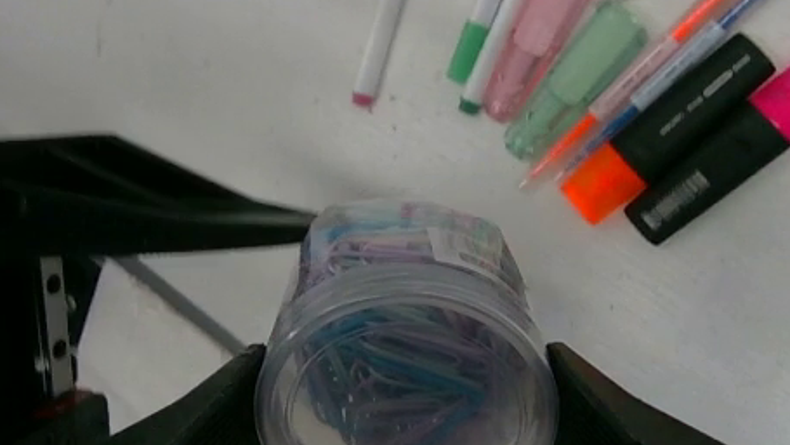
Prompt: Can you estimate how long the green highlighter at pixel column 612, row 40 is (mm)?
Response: 85mm

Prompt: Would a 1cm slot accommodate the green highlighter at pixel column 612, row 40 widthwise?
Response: No

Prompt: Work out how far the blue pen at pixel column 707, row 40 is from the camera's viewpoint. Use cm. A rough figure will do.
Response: 30cm

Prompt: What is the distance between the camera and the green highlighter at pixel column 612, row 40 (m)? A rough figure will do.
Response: 0.31m

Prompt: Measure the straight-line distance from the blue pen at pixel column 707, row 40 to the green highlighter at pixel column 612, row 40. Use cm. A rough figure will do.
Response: 4cm

